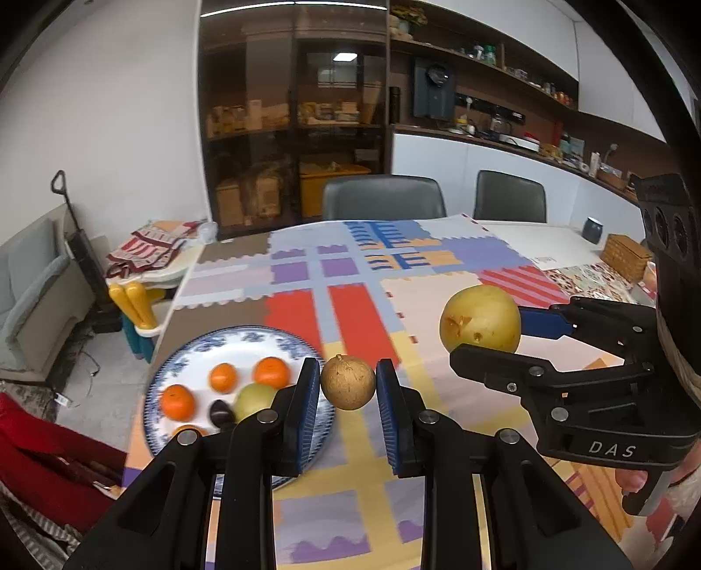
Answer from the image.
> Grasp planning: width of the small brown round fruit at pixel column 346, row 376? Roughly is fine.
1 inch
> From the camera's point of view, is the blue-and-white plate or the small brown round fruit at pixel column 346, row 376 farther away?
The blue-and-white plate
